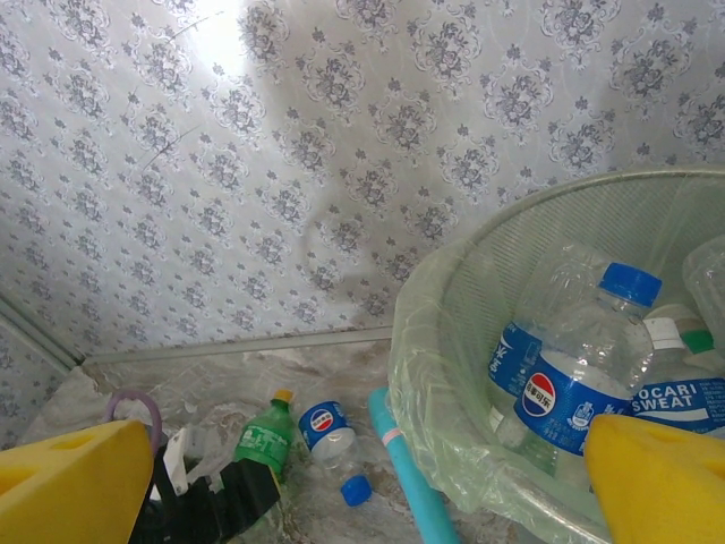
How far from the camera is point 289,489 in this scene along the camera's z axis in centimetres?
52.9

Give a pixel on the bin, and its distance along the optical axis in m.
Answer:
(443, 340), 0.260 m

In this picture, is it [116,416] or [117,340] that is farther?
[117,340]

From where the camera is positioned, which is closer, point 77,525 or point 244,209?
point 77,525

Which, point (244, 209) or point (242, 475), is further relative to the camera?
point (244, 209)

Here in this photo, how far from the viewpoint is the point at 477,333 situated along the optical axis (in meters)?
0.329

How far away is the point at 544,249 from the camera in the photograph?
34.5cm

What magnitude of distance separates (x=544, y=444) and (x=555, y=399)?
0.028 metres

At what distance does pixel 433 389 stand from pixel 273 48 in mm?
376

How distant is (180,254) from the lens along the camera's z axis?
659 millimetres

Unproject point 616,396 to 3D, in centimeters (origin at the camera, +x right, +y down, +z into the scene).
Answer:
(14.4, 7.0, 25.0)

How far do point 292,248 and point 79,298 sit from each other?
0.437 meters

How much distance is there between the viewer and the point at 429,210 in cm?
54.2

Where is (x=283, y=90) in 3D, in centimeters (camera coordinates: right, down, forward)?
(-8.5, -19.4, 46.8)

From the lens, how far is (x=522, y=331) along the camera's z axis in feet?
1.070

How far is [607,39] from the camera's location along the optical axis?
0.392 metres

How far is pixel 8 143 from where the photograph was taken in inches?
22.30

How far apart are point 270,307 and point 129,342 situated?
33.4cm
